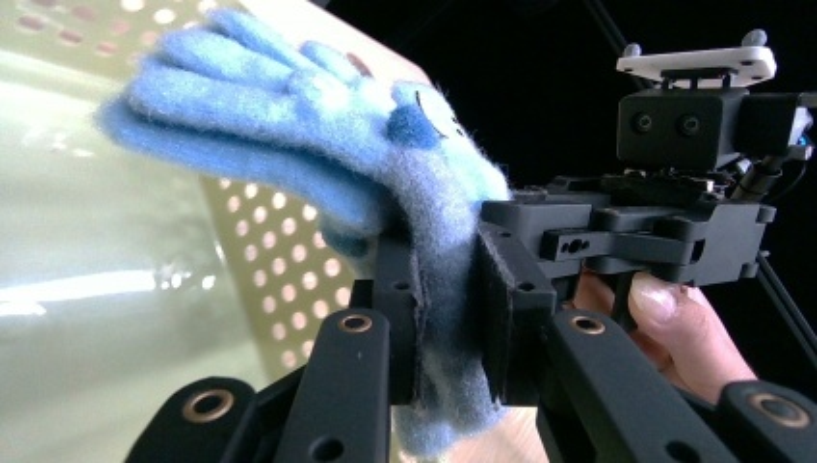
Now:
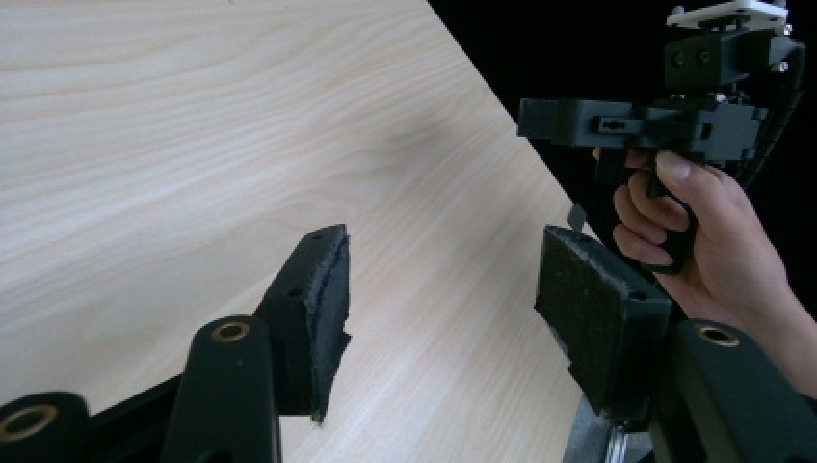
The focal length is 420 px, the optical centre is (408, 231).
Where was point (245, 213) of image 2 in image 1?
hidden
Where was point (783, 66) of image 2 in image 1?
moved
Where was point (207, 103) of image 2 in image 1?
hidden
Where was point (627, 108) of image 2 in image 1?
moved
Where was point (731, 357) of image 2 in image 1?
on the gripper
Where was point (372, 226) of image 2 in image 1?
hidden
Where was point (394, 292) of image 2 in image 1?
hidden
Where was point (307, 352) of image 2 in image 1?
on the gripper
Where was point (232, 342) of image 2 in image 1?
on the gripper
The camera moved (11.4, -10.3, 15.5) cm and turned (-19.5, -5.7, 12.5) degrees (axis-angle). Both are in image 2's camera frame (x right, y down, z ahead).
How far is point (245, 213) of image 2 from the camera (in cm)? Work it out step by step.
In image 1: hidden, so can't triangulate
Depth by eye ≈ 22.6 cm
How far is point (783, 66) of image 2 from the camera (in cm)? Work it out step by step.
In image 1: it moved, so can't triangulate
Depth by eye ≈ 23.4 cm
